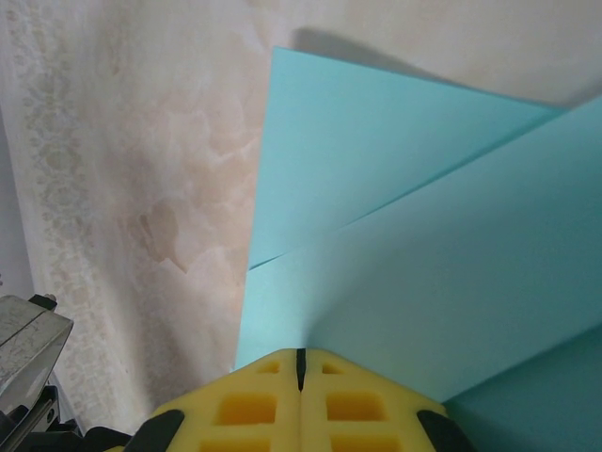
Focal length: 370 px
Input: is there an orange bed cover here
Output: no
Input: Locate any paper with one point.
Output: <395, 282>
Input: Guess how far point <125, 318> is from the lens. I need it in cm. Just the number.
Output: 21.8
